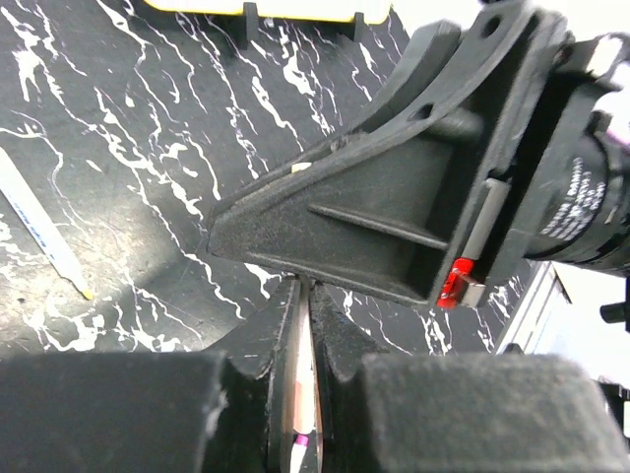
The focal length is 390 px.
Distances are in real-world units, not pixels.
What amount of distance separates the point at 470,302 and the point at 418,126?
0.062 metres

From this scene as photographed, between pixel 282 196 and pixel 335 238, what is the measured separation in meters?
0.024

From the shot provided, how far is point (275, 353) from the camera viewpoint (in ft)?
0.258

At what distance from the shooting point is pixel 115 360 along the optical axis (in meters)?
0.034

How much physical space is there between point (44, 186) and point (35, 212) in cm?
2.1

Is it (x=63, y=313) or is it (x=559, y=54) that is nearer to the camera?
(x=559, y=54)

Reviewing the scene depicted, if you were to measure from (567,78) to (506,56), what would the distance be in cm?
1.9

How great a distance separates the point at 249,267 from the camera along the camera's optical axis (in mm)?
323

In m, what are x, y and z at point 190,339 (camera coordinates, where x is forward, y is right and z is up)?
(0.283, -0.086, -0.074)

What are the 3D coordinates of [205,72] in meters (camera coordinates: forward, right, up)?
(0.335, -0.090, 0.145)

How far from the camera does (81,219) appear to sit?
25.7cm

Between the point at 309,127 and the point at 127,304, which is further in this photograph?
the point at 309,127

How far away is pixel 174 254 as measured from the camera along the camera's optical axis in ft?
0.949

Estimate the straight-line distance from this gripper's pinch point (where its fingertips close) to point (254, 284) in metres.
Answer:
0.180

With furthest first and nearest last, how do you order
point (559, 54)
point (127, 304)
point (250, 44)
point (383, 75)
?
1. point (383, 75)
2. point (250, 44)
3. point (127, 304)
4. point (559, 54)

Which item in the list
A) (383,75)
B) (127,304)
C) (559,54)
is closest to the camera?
(559,54)

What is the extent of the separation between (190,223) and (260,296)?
3.25 inches

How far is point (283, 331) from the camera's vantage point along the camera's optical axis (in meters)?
0.093

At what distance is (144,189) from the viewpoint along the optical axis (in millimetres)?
286

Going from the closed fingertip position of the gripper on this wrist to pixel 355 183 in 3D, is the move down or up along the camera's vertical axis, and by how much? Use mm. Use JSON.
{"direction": "up", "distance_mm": 37}

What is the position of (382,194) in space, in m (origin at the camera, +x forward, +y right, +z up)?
(0.133, 0.026, 0.015)

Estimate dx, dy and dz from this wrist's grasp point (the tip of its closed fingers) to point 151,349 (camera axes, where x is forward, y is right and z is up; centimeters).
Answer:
(11.7, -10.7, -5.7)

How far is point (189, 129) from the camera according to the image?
31.6 centimetres

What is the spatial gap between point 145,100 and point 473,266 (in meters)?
0.274

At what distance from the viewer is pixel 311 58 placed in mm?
414

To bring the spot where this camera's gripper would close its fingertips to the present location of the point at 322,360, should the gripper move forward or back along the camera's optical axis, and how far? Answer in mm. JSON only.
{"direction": "back", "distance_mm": 73}
